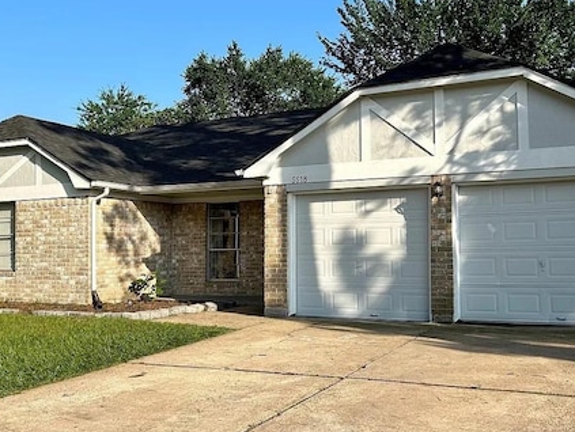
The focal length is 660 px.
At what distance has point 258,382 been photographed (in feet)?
22.2

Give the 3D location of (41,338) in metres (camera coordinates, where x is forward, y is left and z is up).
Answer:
(9.78, 3.65, -1.82)

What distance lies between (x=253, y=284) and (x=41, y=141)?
5.77m

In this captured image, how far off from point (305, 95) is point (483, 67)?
36.7m

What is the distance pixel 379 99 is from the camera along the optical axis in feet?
38.8

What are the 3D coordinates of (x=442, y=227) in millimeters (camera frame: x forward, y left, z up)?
(11258, -2648, -195)

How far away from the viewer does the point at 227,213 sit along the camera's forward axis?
15639 mm

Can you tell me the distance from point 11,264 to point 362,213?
27.9 feet

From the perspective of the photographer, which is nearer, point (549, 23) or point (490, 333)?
point (490, 333)

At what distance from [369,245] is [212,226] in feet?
16.4

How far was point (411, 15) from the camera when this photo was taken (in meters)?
33.7

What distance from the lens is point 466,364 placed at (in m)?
7.49

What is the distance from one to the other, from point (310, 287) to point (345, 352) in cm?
408

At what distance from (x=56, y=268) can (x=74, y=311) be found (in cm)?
174

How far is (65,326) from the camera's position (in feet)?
36.8

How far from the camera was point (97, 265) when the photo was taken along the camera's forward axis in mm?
14016

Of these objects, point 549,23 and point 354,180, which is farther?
point 549,23

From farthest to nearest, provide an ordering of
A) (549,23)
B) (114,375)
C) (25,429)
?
1. (549,23)
2. (114,375)
3. (25,429)

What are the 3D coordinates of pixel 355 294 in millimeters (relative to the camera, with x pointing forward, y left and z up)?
(12102, -1246, -1430)

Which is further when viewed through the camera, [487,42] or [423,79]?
[487,42]

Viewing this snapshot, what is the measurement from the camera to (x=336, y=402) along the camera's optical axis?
5.86m

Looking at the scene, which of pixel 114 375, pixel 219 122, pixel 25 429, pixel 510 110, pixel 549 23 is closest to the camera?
pixel 25 429

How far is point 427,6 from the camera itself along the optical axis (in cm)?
3360
